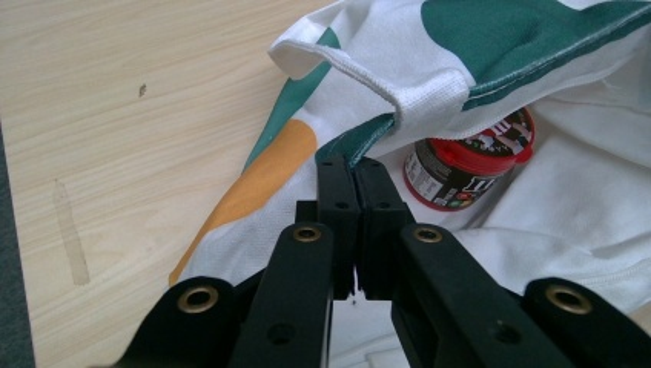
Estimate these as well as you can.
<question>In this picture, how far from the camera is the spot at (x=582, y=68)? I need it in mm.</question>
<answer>132</answer>
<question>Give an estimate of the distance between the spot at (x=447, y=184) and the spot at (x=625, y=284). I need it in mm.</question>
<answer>132</answer>
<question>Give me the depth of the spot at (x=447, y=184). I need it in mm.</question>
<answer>228</answer>
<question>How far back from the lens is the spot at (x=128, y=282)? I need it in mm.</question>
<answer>222</answer>
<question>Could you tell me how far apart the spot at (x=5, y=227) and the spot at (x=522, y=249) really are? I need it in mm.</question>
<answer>365</answer>
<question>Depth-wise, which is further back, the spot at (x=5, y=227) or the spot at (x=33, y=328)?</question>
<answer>spot at (x=5, y=227)</answer>
